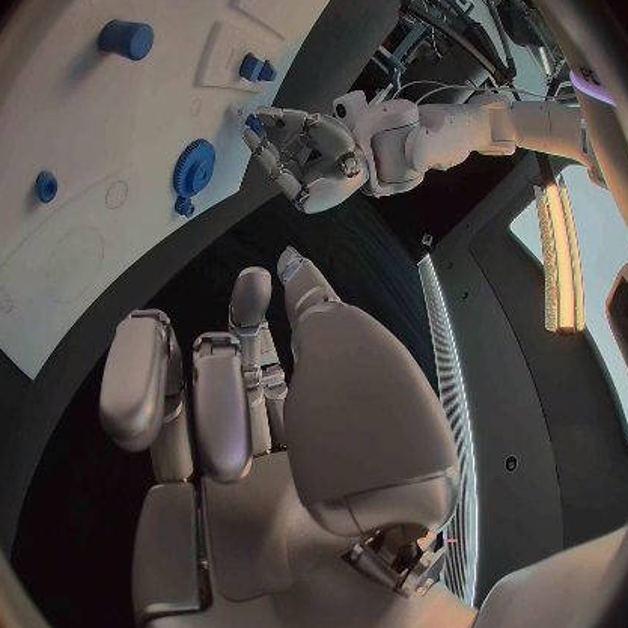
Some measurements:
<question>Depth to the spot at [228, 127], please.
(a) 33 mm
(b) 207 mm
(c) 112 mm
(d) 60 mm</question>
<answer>(b)</answer>
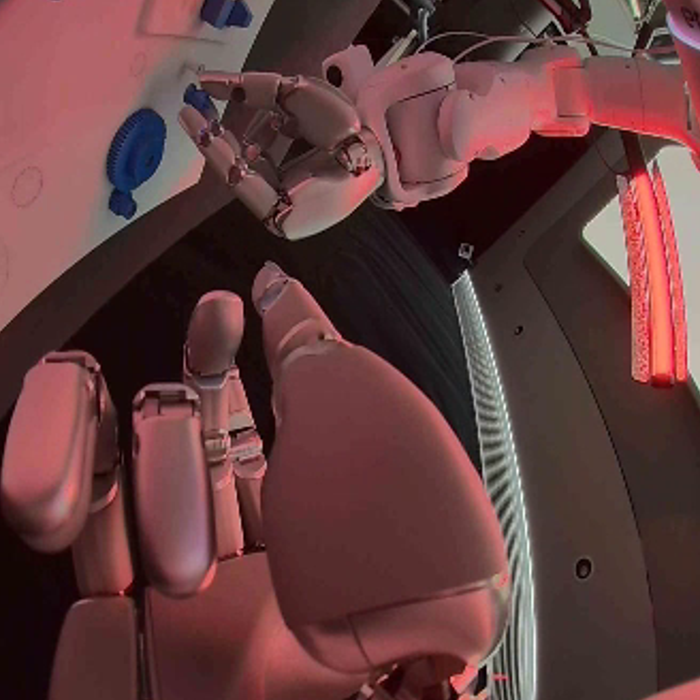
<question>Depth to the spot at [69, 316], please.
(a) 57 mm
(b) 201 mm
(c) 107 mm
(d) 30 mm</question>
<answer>(b)</answer>
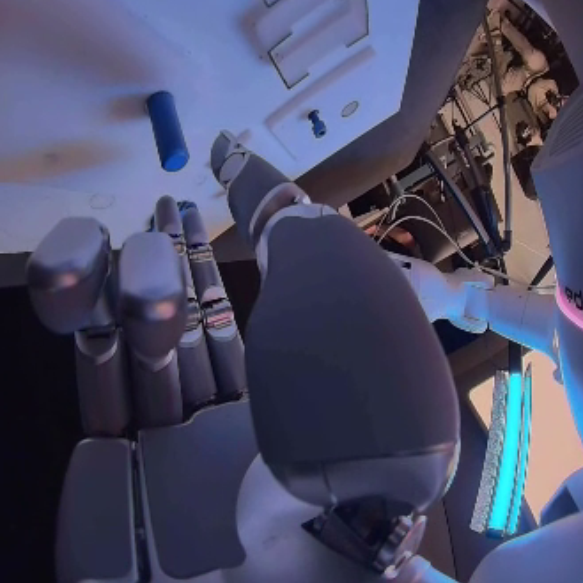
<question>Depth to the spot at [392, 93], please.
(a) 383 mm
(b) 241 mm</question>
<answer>(b)</answer>
